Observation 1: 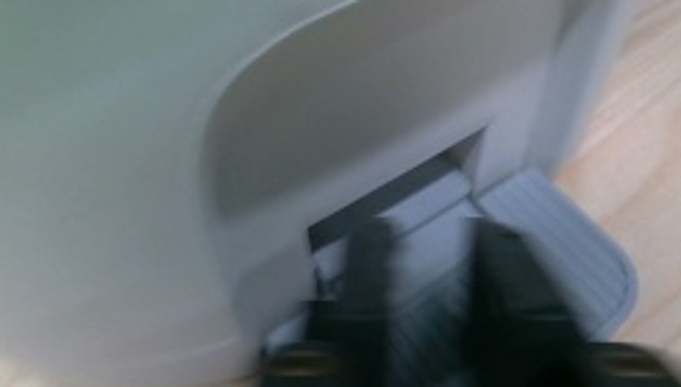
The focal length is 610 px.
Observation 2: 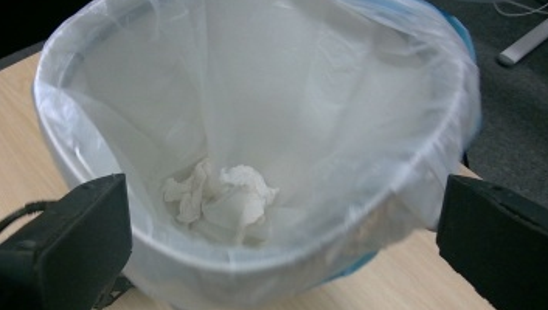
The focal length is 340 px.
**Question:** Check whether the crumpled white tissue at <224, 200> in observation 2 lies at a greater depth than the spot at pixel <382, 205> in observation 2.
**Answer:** yes

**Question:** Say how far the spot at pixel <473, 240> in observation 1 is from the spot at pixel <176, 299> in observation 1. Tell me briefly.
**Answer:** roughly 4.6 centimetres

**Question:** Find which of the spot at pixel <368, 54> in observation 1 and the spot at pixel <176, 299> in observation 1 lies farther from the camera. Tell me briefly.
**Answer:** The spot at pixel <176, 299> in observation 1 sits farther back.

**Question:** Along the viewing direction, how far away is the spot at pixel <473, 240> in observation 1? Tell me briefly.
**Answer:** Somewhere near 9.3 centimetres.

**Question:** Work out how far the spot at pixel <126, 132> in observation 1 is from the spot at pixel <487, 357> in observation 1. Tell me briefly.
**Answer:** I'd say 5.3 centimetres.

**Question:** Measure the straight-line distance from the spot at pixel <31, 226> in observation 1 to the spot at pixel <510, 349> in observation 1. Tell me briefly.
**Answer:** Somewhere around 5.7 centimetres.

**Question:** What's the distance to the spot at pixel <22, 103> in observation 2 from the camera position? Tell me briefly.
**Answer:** Around 44.9 centimetres.

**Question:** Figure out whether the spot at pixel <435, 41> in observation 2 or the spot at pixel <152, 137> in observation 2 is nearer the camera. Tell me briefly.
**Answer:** The spot at pixel <435, 41> in observation 2 is closer.

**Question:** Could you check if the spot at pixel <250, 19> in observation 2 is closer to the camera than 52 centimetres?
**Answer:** yes

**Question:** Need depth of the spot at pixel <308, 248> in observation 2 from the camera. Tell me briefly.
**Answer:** It's about 12.7 centimetres away.

